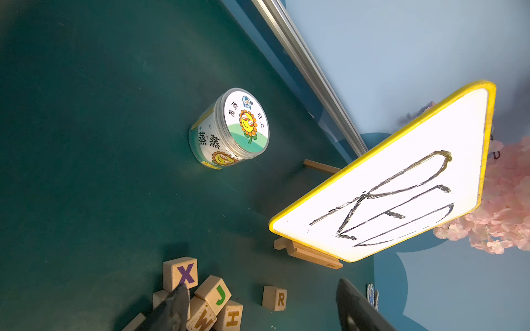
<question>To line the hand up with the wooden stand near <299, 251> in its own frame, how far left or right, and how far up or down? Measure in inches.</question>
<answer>2.5 inches to the right; 6.1 inches down</answer>
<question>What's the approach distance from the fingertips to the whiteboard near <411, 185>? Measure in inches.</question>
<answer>6.7 inches</answer>
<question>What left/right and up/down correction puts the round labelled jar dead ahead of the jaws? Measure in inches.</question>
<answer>1.5 inches to the left; 1.5 inches up</answer>
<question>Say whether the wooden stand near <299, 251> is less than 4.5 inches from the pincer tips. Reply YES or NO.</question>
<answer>NO</answer>
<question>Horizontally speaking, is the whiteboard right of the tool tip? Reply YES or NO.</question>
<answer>YES</answer>
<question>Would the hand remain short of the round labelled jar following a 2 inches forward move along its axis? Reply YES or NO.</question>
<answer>YES</answer>
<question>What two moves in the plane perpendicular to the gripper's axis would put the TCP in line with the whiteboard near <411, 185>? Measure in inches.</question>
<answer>8.4 inches to the right; 1.5 inches down</answer>
